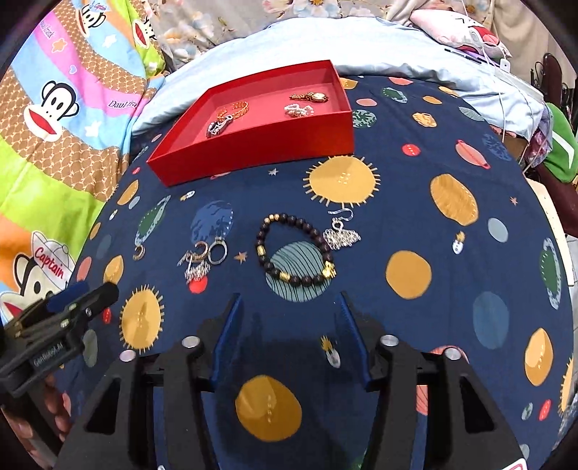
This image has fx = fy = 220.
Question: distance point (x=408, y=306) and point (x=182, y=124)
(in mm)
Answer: Estimated: 369 millimeters.

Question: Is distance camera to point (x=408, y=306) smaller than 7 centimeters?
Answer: nope

